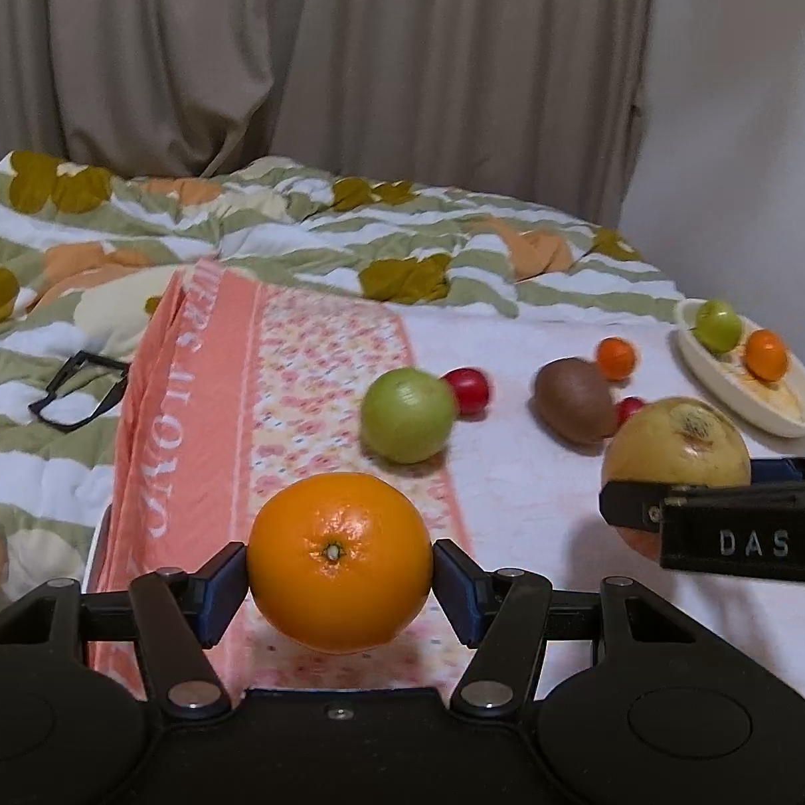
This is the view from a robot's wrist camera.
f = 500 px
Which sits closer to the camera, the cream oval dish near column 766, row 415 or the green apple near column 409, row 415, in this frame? the green apple
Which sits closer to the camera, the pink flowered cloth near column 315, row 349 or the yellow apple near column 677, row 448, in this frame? the yellow apple
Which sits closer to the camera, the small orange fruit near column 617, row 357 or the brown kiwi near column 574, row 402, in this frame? the brown kiwi
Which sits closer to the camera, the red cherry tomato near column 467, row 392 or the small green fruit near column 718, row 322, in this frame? the red cherry tomato
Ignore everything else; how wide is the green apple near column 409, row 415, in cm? 5.0 cm
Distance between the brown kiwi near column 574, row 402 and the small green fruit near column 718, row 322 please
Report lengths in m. 0.264 m
